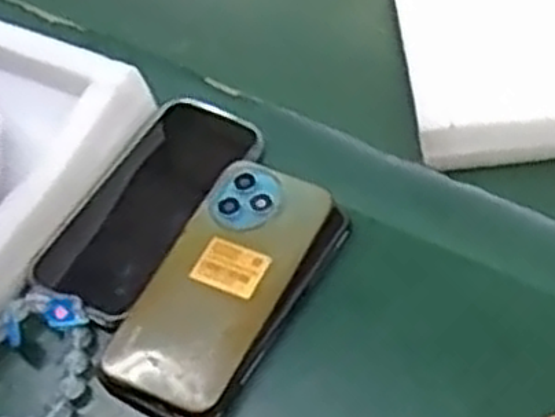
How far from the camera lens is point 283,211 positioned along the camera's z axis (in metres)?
0.594

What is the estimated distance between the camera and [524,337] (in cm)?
54.4

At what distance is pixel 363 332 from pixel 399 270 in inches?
1.69

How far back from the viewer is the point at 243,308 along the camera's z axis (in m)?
0.560

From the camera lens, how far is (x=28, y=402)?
0.564 m

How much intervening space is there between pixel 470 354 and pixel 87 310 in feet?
0.739

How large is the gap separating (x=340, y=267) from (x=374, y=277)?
2.4cm

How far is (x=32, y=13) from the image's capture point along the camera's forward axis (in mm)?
752

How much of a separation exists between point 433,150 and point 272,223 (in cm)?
11.6

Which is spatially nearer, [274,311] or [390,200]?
[274,311]

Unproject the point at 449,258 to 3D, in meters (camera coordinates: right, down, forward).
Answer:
(0.104, 0.030, 0.566)

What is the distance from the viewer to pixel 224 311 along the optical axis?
56.2 cm

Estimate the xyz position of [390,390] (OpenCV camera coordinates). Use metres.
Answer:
(0.067, 0.107, 0.554)

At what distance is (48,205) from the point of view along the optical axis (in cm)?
60.3

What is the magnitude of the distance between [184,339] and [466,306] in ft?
0.538

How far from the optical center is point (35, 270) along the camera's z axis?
0.607 meters

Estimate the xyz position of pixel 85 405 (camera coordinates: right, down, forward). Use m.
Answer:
(-0.106, 0.111, 0.563)

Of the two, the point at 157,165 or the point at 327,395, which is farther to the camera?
the point at 157,165

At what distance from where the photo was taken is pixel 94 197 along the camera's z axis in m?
0.636

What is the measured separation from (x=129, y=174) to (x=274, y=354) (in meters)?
0.173

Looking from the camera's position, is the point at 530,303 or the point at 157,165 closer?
the point at 530,303
